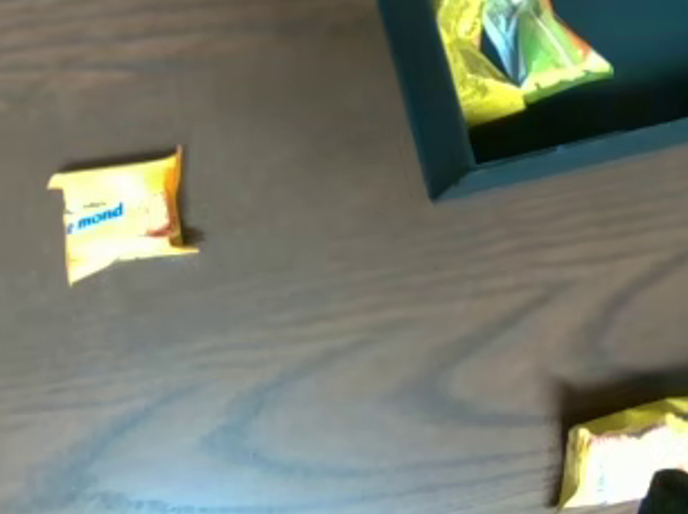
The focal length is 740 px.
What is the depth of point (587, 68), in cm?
39.8
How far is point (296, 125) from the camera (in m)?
0.42
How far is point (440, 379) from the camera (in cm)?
40.7
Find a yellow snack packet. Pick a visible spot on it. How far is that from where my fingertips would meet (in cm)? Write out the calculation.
Where the fingertips would meet: at (287, 503), depth ≈ 9.5 cm
Yellow snack packet: at (120, 199), depth ≈ 39.0 cm
Ahead = object depth - fingertip depth = 39.0 - 9.5 = 29.5 cm
Right of the fingertips ≈ -9.1 cm
Down from the fingertips ≈ -5.8 cm
Total distance = √(ahead² + right² + down²) = √(29.5² + (-9.1)² + (-5.8)²) = 31.4 cm
